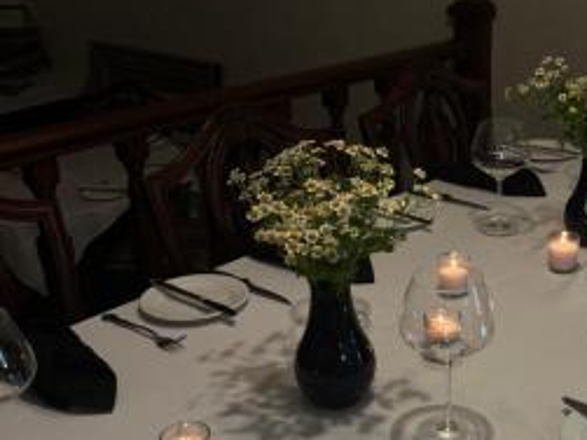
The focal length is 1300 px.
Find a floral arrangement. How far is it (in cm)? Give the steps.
Pixel: (328, 207)
Edges: (242, 200), (419, 211)
Apparent size = √((419 - 242)² + (211 - 200)²) = 177 px
Actual size ≈ 18.9 cm
Depth = focal length × actual size / apparent size = 1300 × 18.9 / 177 = 138.8 cm
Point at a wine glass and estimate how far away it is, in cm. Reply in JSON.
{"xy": [445, 342], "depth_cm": 136.8}
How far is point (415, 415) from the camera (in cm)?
144.7
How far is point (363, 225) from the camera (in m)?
1.375
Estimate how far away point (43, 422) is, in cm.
143.6
